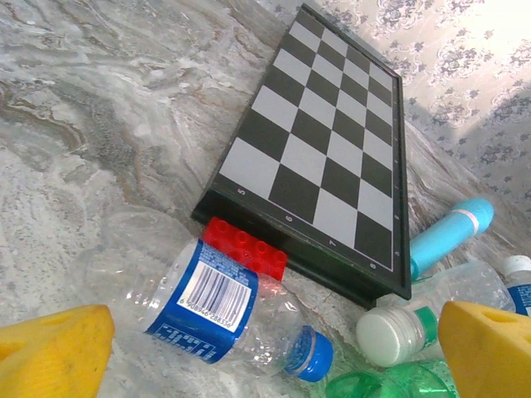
Query: how far forward must the claw go to be level with the marble-print sheet at (91, 99)
Result: 0.188 metres
Query: Please report the left/right offset of the marble-print sheet at (91, 99) from the gripper.
Result: Left by 0.141 metres
